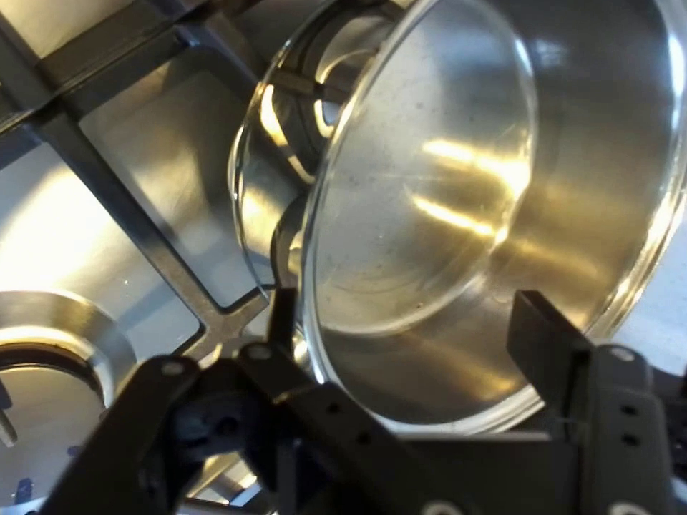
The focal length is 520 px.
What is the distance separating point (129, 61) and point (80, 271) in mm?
132

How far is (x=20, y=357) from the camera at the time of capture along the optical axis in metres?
0.26

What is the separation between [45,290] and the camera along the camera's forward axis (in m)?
0.28

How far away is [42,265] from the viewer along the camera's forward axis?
279 millimetres

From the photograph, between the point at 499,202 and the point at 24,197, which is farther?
the point at 499,202

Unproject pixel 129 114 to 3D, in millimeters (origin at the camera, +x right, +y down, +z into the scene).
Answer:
(-116, -78, 276)

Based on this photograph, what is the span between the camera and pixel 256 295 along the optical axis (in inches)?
10.88

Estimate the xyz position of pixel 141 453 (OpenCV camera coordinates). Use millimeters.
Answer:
(-34, 33, 85)

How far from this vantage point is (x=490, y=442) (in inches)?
3.78

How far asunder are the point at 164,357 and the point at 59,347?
214 mm

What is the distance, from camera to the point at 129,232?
0.23 meters

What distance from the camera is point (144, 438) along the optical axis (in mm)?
89

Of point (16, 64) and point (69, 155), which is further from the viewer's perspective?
point (69, 155)

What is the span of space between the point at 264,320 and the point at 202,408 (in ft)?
0.59

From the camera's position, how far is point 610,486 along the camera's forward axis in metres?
0.08

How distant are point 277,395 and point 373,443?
0.02 metres

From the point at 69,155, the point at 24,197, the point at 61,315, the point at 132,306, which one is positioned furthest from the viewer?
the point at 132,306

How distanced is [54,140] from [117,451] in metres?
0.16

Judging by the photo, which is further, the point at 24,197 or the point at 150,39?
the point at 24,197

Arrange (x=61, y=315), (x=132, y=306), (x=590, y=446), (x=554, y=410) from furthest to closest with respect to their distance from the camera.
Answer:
(x=132, y=306) > (x=61, y=315) > (x=554, y=410) > (x=590, y=446)

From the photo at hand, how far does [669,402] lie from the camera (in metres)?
0.12

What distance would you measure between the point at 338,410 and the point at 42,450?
0.853ft

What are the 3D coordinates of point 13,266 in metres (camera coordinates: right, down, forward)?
(-0.177, 0.005, 0.270)
